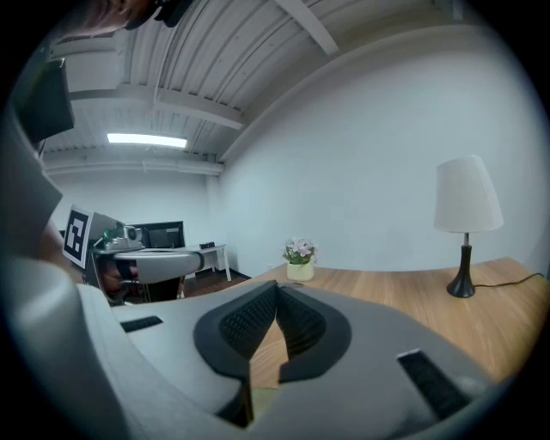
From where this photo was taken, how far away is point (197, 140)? 2244 mm.
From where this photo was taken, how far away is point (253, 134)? 1802 mm.
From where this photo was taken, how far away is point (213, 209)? 2845 mm.
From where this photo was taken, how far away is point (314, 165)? 1180 mm.
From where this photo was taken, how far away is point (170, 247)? 2585 mm.
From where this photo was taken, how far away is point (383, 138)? 716 mm.
